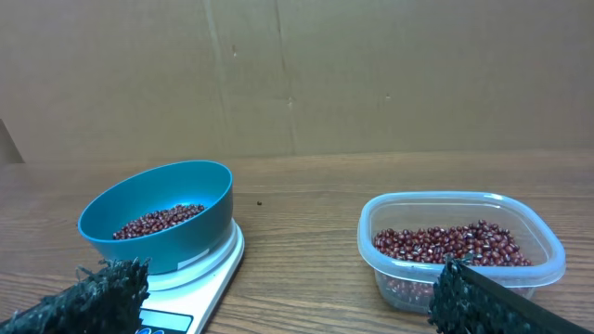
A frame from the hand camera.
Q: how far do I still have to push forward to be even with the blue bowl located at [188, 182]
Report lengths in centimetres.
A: 29.8 centimetres
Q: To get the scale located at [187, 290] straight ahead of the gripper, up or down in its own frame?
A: Down
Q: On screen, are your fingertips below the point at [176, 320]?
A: No
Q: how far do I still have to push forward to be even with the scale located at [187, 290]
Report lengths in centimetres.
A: 15.5 centimetres
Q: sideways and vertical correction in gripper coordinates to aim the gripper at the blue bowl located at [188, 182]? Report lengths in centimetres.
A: Left 14.9 centimetres and down 12.4 centimetres
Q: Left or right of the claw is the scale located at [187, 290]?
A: Left
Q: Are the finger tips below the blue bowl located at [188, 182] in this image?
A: Yes
